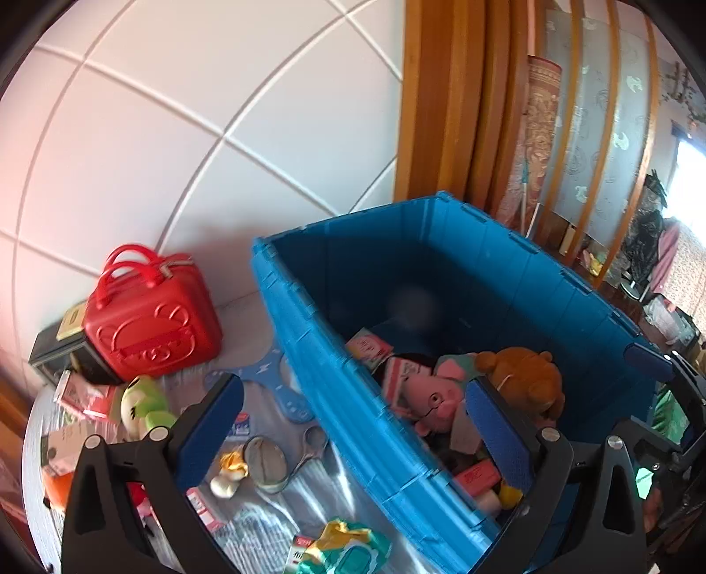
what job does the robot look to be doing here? Sorting mixed items with a bin
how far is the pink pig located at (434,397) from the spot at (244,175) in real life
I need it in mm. 598 millimetres.
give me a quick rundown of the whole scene A blue bin holding plush toys and small boxes sits on a shiny silvery surface. To its left are a red case with handles, a dark box, a green plush and assorted small items, with dark gripper parts in the foreground. Behind are a white wall with raised diagonal lines, wooden slats and a cluttered room with a bright window.
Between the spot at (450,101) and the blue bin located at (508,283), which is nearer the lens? The blue bin located at (508,283).
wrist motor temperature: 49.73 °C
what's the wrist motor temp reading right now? The wrist motor temperature is 49.73 °C.
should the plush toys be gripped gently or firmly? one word Gently
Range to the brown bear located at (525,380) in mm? 306 millimetres.
